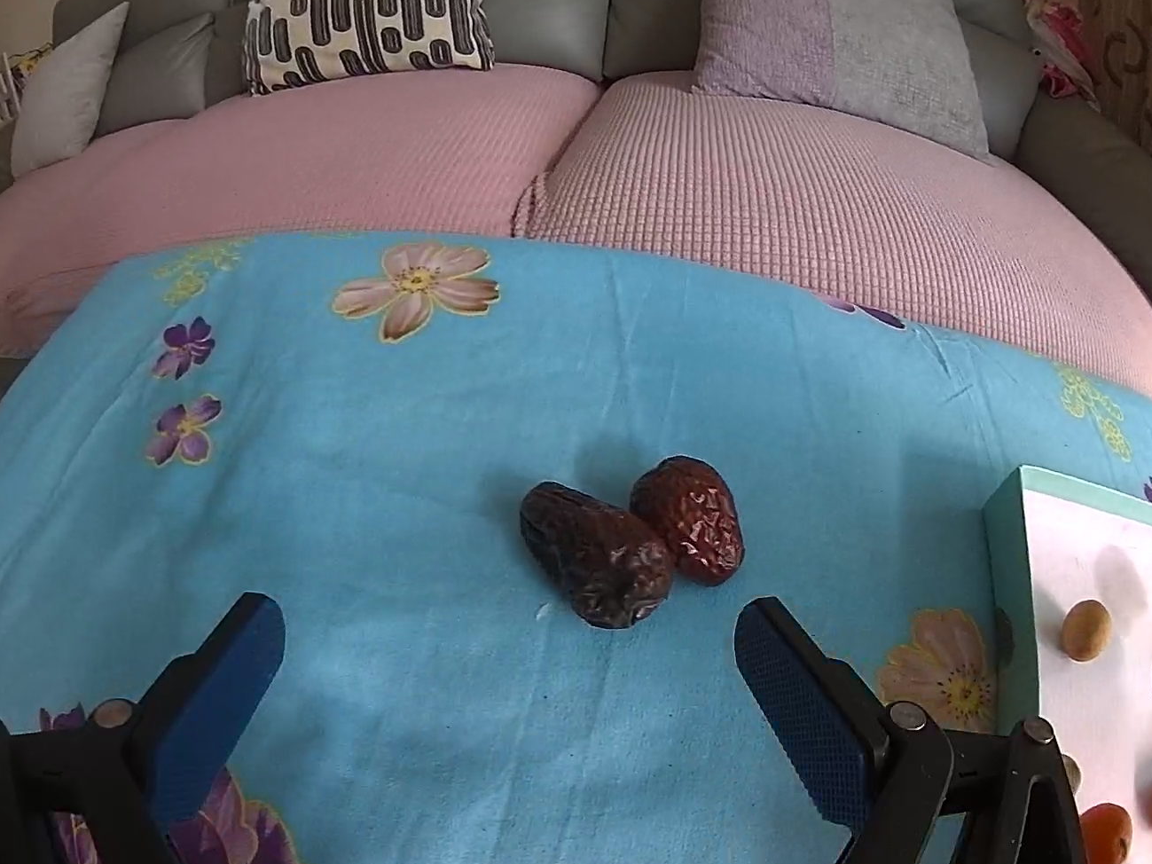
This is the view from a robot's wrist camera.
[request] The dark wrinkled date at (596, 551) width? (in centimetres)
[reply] 3.1
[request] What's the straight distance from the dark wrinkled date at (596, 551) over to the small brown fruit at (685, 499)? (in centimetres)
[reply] 3.6
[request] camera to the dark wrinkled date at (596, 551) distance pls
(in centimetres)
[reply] 15.1
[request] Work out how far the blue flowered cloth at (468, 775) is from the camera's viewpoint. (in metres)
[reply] 0.137
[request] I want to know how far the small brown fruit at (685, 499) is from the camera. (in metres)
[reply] 0.164
